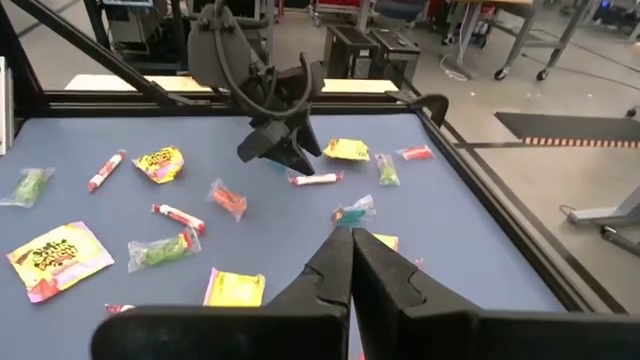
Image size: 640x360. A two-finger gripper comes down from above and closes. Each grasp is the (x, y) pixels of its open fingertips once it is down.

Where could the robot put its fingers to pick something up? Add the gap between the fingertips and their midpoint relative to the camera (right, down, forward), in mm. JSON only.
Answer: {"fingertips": [[133, 179], [193, 159]], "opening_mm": 89, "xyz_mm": [-237, -18, 486]}

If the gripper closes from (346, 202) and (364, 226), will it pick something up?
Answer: Yes

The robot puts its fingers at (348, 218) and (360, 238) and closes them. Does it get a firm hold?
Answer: No

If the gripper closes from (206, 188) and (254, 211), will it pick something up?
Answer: Yes

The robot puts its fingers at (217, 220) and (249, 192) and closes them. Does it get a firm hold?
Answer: Yes

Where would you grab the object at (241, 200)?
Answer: [[204, 212], [247, 190]]

